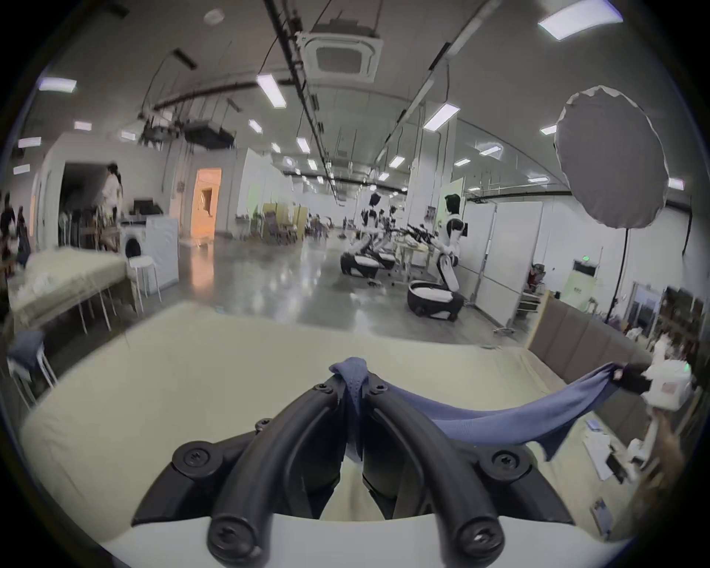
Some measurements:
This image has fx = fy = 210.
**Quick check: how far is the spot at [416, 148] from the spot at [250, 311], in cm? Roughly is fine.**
approximately 630 cm

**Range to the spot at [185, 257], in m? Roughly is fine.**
approximately 3.34 m

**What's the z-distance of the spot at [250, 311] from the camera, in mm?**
approximately 1982 mm

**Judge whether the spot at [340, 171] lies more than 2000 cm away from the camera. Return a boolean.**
false

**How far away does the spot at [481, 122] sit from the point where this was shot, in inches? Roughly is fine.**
approximately 184 in

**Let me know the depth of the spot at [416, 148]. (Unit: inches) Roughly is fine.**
approximately 211 in

